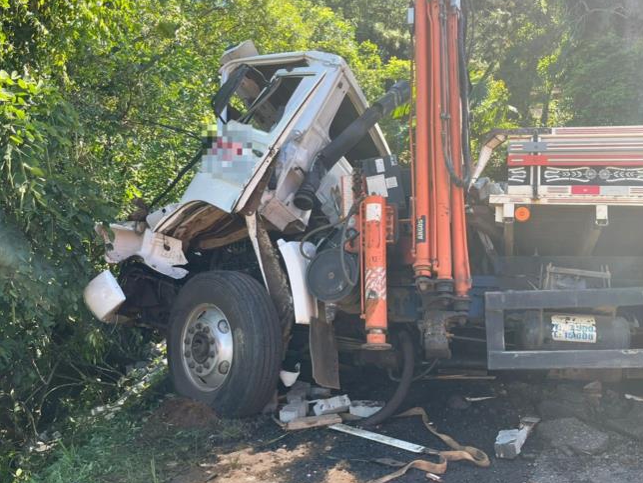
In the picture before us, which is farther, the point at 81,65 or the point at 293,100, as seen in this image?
the point at 81,65

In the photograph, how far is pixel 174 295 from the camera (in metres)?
5.91

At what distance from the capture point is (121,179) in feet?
22.4

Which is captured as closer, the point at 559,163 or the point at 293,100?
the point at 559,163

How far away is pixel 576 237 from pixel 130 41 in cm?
462

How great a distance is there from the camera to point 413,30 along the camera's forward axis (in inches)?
193

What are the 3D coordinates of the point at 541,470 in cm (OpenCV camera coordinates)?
(121, 126, 394)

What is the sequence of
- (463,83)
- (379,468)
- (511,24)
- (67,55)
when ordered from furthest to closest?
(511,24) > (67,55) > (463,83) > (379,468)

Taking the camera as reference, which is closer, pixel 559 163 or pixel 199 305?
pixel 559 163

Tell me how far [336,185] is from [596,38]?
7361mm

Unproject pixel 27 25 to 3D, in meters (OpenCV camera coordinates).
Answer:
(-2.16, -1.58, 5.32)

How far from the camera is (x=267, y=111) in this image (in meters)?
5.69

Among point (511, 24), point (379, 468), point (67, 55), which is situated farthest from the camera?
point (511, 24)

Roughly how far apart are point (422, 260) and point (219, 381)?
175 cm

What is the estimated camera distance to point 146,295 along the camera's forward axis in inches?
235

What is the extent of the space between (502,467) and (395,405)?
3.47 feet

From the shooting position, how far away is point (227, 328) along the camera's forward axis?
510cm

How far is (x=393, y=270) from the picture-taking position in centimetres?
494

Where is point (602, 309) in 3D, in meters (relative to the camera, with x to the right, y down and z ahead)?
(1.76, 0.43, 4.50)

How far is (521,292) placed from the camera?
441 cm

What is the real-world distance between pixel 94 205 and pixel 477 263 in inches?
110

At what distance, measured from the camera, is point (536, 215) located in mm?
4601

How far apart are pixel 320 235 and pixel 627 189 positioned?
2072 millimetres
